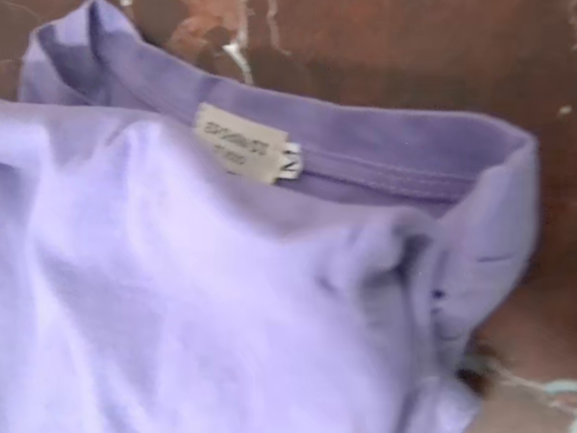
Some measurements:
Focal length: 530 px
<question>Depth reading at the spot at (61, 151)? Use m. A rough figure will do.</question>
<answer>About 0.16 m</answer>
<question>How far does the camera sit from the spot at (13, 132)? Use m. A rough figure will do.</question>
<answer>About 0.17 m</answer>
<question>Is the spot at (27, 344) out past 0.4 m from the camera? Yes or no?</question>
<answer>No</answer>
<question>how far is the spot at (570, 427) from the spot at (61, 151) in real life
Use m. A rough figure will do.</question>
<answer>About 0.15 m</answer>
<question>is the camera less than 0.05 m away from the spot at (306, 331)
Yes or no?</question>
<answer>No</answer>
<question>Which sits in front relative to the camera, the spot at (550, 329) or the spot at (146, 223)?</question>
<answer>The spot at (550, 329)</answer>
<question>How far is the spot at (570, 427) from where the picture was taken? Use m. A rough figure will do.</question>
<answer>About 0.12 m</answer>
